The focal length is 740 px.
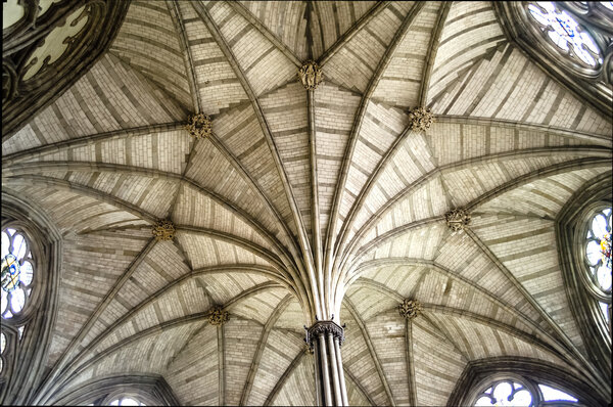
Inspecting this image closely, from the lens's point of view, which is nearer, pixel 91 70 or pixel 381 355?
pixel 91 70

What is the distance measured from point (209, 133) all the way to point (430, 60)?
590 cm

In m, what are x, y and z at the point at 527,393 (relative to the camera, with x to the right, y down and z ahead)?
(6.23, 5.34, 20.98)

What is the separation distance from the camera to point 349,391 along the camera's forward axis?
76.6 ft

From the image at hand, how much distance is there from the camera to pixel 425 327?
74.9ft

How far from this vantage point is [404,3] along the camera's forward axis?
17.5m

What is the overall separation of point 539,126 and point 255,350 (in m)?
10.9

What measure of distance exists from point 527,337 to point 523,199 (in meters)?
3.86

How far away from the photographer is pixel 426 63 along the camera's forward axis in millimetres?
18422

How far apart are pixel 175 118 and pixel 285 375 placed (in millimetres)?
9088

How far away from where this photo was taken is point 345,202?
19500 mm

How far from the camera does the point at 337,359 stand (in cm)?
1594

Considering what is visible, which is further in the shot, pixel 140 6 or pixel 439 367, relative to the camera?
pixel 439 367

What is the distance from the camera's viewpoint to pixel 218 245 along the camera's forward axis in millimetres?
20750

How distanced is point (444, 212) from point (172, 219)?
24.7 ft

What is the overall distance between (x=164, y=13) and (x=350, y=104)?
521cm

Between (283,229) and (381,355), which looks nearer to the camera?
(283,229)

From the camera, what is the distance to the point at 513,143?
18953mm

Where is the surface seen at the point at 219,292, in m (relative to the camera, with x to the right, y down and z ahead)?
(-2.61, 2.67, 22.25)

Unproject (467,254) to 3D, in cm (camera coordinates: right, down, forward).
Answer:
(457, 144, 2116)

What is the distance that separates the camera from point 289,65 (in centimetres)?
1888
